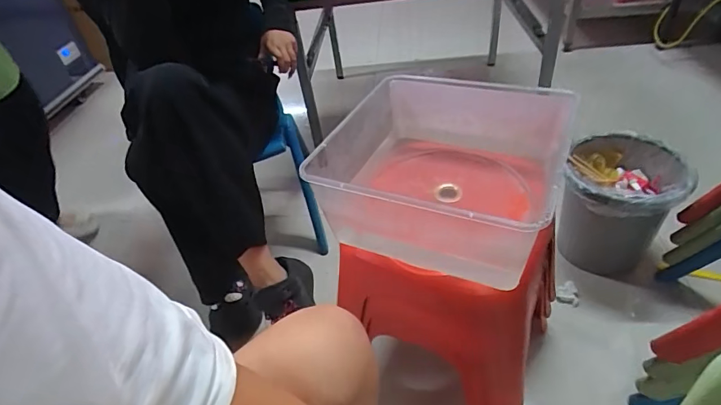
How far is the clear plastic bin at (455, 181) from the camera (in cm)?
61.2
